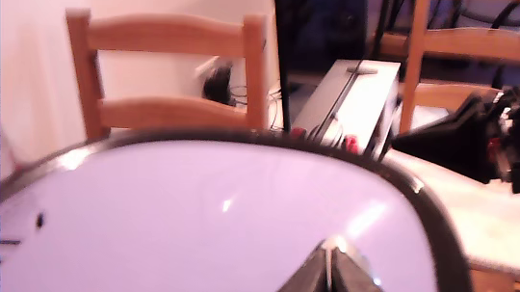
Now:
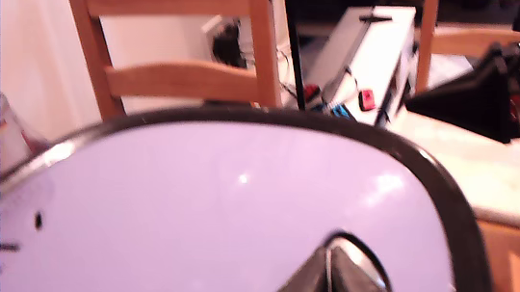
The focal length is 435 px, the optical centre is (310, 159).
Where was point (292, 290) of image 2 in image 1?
on the gripper
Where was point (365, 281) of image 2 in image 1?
on the gripper
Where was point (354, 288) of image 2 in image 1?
on the gripper
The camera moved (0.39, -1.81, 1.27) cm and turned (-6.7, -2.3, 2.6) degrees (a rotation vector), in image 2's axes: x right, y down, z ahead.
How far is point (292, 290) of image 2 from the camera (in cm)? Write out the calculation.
Match in image 1: it moves with the camera, so can't triangulate
Depth ≈ 10.2 cm
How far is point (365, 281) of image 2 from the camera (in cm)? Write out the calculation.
Match in image 1: it moves with the camera, so can't triangulate
Depth ≈ 10.6 cm
